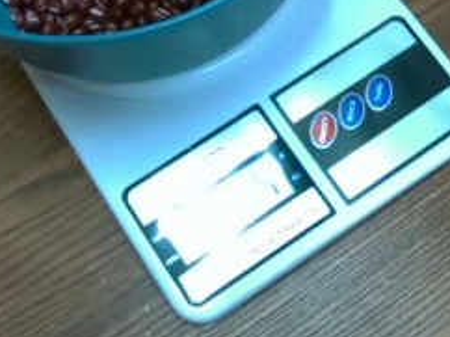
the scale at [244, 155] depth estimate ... 24.9 cm
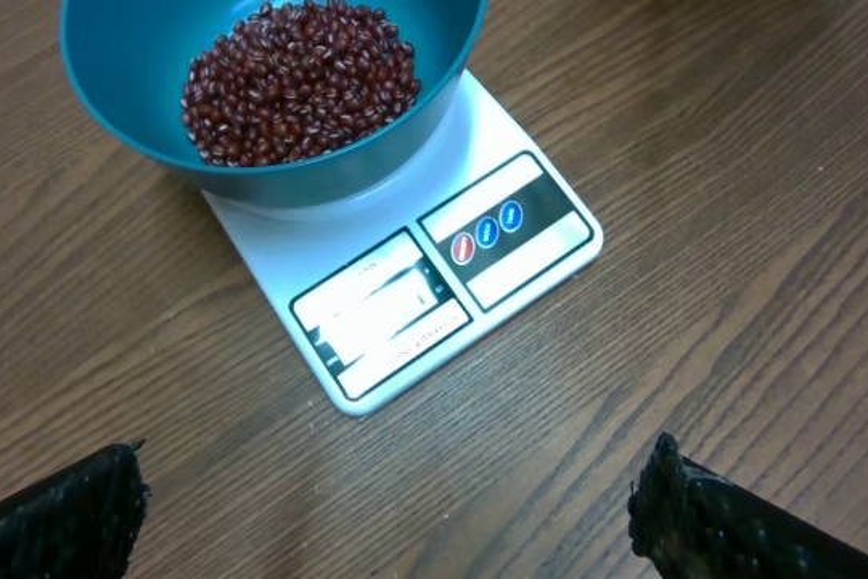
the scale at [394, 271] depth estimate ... 24.9 cm
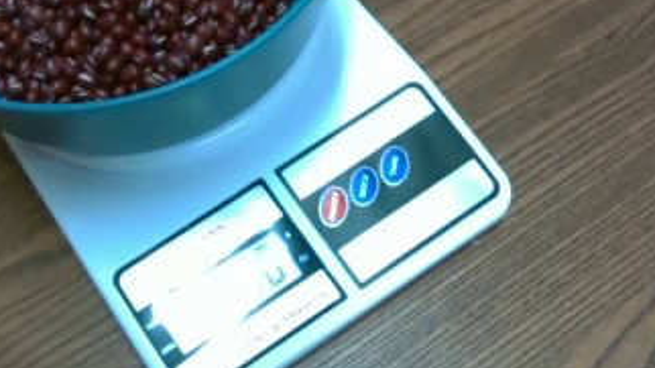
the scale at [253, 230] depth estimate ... 24.9 cm
